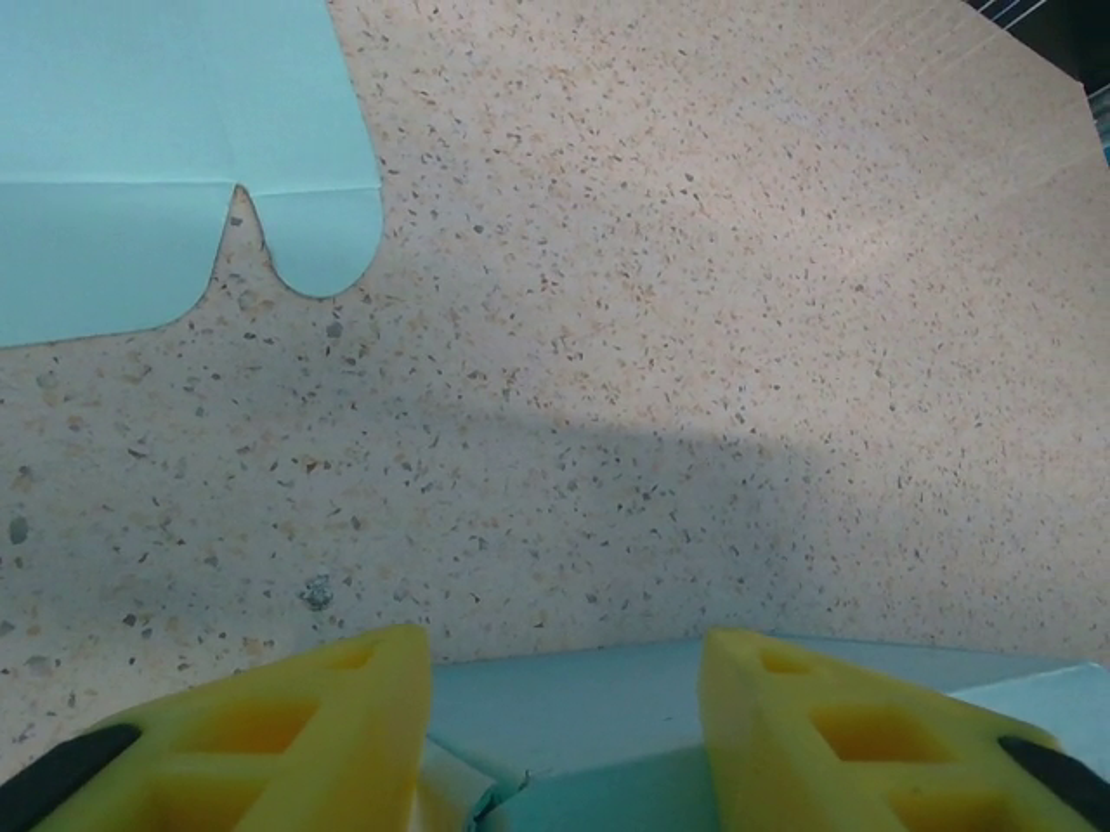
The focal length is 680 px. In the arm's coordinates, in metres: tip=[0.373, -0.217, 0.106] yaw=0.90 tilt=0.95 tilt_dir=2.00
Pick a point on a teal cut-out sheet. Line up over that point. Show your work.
Teal cut-out sheet: pixel (144, 108)
Going straight down, the gripper lands at: (365, 657)
Offset right in the picture ≈ -0.073 m
Offset up in the picture ≈ 0.136 m
Picture right, in the arm's axes = (cos(yaw), sin(yaw)) = (cos(0.90), sin(0.90)) = (0.622, 0.783)
Picture up, in the arm's axes = (-sin(yaw), cos(yaw)) = (-0.783, 0.622)
Move = offset right × picture right + offset up × picture up = -0.073 × (0.622, 0.783) + 0.136 × (-0.783, 0.622) = (-0.152, 0.027) m
Goal = tip + move = (0.373, -0.217) + (-0.152, 0.027) = (0.221, -0.190) m
Length of the move = √((-0.152)² + 0.027²) = 0.154 m
Lined up already (within 0.02 m)? 0.154 ≥ 0.02, so no
